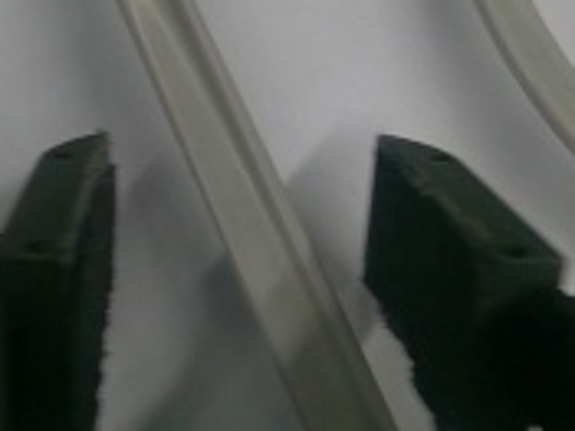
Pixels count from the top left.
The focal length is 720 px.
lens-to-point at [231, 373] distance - 0.111 m
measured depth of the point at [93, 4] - 0.124 m
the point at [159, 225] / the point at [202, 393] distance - 0.027 m
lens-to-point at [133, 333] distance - 0.110 m
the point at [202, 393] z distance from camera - 0.110 m
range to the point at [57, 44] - 0.121 m
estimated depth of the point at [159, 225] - 0.114 m
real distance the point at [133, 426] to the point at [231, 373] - 0.017 m
